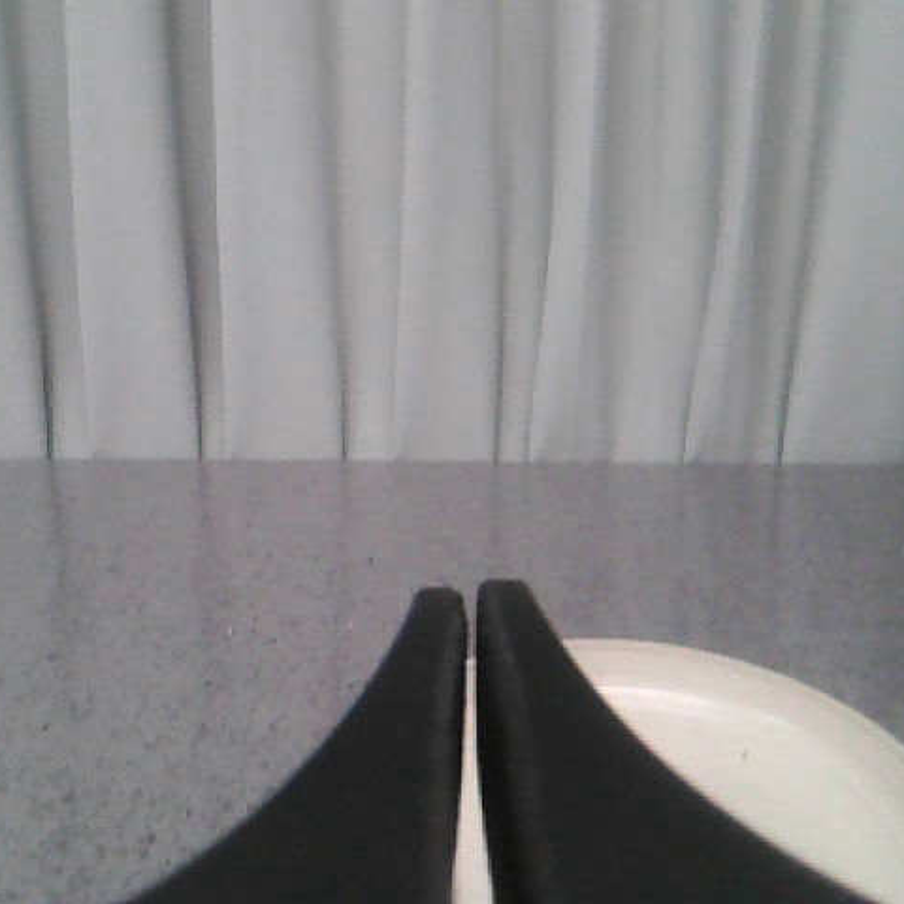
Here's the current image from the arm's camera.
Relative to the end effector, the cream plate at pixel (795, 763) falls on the right.
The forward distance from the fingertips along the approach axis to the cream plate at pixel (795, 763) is 17.2cm.
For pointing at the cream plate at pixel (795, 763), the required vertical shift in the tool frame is down.
